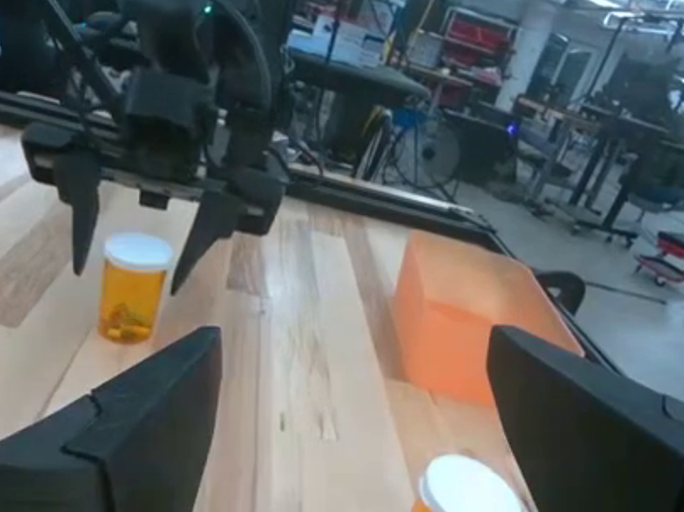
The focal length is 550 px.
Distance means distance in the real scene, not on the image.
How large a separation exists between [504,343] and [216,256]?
1.506 feet

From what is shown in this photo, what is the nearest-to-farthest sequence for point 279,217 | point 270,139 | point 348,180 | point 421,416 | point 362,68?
point 421,416, point 279,217, point 270,139, point 348,180, point 362,68

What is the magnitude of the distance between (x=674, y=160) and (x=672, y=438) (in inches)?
205.76

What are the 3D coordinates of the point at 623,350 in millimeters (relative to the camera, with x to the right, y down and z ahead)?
(1626, 545, 3310)

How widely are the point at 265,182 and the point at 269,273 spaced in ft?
0.50

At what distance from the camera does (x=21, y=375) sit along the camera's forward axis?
317 millimetres

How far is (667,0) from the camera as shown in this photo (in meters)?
4.43

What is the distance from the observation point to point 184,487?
8.3 cm

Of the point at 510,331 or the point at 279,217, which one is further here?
the point at 279,217

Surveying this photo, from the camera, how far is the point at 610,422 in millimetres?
72

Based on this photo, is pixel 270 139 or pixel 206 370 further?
pixel 270 139

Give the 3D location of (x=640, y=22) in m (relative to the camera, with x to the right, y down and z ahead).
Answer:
(2.322, -1.824, 4.428)

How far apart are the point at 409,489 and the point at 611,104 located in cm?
489.9

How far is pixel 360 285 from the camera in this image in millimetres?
577

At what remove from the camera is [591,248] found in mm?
4648

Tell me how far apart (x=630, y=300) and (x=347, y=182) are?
3.83 meters

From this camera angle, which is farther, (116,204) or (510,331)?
(116,204)

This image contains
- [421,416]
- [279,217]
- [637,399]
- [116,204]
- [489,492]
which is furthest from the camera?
[279,217]

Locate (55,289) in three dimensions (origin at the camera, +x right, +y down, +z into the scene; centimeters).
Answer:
(-21.8, 2.5, 40.3)

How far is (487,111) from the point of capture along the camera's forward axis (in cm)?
448.6

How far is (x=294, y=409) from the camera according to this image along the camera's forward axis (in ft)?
1.22

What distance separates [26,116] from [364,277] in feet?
1.59

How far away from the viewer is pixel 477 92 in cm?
446.2
